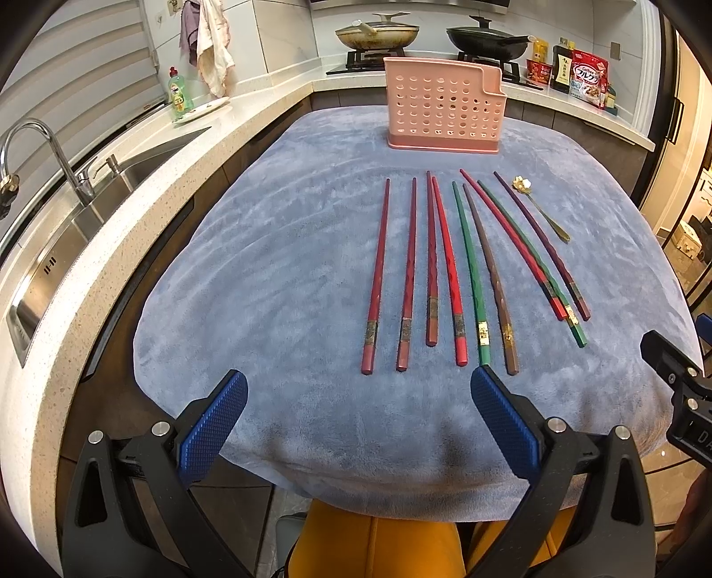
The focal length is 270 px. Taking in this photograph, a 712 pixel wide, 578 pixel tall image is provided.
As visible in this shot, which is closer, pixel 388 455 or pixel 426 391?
pixel 388 455

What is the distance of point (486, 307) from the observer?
0.201 meters

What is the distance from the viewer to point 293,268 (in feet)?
0.794

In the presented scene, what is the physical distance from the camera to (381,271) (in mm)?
228

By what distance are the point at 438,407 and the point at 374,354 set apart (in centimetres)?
5.8

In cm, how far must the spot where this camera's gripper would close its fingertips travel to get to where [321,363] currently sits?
6.4

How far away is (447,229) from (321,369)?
0.577 ft

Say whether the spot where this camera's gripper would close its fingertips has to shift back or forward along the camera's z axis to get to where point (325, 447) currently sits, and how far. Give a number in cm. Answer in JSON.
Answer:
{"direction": "forward", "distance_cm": 2.2}

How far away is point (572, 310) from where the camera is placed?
0.182 meters

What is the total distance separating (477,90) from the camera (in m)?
0.282

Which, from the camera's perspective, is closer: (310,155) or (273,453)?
(273,453)

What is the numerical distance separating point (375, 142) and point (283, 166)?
6.00 inches

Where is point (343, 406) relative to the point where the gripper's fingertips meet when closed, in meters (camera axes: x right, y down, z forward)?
(-0.008, 0.042, 0.037)

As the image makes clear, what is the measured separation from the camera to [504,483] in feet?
0.400

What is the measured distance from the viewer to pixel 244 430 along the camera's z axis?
0.160 meters

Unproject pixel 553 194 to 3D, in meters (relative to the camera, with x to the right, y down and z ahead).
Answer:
(0.272, -0.131, 0.291)

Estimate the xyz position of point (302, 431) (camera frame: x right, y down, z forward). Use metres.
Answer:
(-0.035, 0.093, 0.159)

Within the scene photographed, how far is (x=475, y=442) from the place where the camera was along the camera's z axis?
14.2 centimetres

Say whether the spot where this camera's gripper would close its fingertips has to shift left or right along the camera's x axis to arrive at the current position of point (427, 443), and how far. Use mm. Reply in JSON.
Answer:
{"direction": "right", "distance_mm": 44}

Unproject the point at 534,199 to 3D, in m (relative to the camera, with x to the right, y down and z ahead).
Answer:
(0.227, -0.115, 0.284)

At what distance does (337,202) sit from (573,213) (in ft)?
1.006

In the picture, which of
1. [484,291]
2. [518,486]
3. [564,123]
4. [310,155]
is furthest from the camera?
[564,123]

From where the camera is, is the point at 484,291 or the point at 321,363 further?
the point at 484,291

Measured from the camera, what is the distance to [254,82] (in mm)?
658

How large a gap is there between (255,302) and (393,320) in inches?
4.59

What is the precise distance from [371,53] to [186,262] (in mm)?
1035

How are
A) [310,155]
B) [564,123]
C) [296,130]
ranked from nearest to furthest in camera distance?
[310,155] → [296,130] → [564,123]
